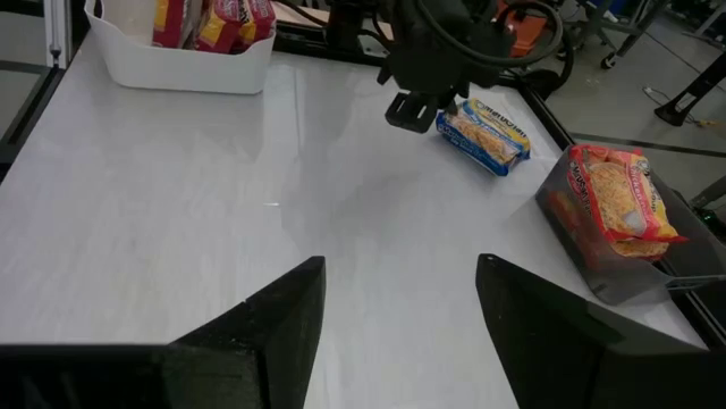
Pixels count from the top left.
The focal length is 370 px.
Q: Relative to the TCP, is the white tray at (144,66) off to the right? Answer yes or no.
A: no
Q: State the up/down offset of the white tray at (144,66) from the gripper's pointing line in the gripper's frame. (in cm) No need to be exact.
A: up by 6
Q: Suppose you drive the end effector forward by 86cm. Would you still come up short of the white tray at (144,66)? Answer yes or no.
A: no
